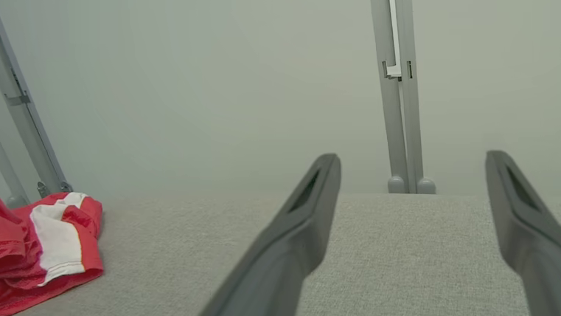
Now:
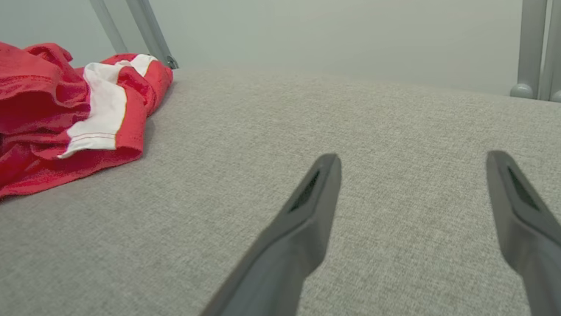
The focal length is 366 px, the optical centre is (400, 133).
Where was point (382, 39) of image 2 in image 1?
[281, 153]
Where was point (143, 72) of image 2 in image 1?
[80, 208]
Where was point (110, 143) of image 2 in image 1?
[80, 268]
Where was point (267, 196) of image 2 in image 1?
[211, 283]
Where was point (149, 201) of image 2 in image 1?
[121, 302]
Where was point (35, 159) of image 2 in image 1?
[8, 290]
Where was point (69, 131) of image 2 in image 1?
[42, 265]
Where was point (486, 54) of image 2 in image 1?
[365, 158]
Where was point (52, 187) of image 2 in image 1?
[28, 308]
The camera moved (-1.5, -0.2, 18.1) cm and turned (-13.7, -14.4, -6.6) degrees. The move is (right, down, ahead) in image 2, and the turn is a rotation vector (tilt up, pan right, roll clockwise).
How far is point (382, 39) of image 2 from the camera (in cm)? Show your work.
Match in image 1: (281, 153)
Lens distortion: small
Without the rotation = (281, 153) rotated by (13.7, 14.4, 6.6) degrees = (379, 57)
Shift in y = 57 - 39 = 18 px
Pixels from centre = 57 - 133 = -76 px
Depth = (focal length * move down - pixels from centre * move ahead) / shift = (366 * (-0.2) - (-76) * 18.1) / 18 = (-73.2 - (-1375.6)) / 18 = 1302.4 / 18 = 72.4 cm
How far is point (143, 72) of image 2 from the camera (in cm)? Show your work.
Match in image 1: (80, 208)
Lens distortion: too large to triangulate
Estimated depth ≈ 41.5 cm
